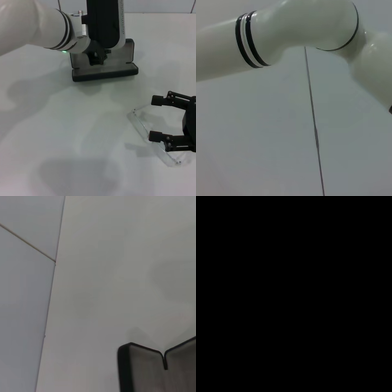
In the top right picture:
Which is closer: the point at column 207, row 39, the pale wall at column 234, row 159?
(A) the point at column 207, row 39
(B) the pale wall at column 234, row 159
(A) the point at column 207, row 39

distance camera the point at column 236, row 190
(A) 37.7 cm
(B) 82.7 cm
(B) 82.7 cm

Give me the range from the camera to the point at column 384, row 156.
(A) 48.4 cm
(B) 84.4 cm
(B) 84.4 cm

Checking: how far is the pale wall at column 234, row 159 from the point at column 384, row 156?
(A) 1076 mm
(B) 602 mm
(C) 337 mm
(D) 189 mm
(C) 337 mm

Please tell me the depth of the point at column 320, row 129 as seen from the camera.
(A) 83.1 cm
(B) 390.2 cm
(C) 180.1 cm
(A) 83.1 cm

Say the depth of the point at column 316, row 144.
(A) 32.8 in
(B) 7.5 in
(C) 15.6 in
(A) 32.8 in

